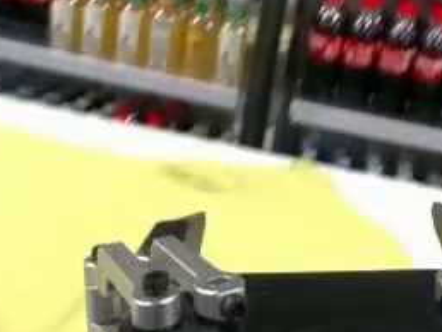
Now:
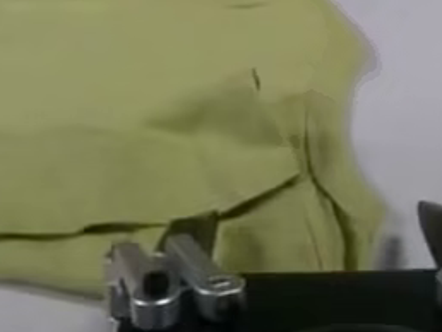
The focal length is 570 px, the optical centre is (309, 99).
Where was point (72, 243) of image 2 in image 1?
out of view
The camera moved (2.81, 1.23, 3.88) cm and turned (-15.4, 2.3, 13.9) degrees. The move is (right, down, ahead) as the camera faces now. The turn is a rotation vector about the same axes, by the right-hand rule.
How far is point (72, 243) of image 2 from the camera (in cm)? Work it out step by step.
Match in image 1: out of view, so can't triangulate
Depth ≈ 24.6 cm
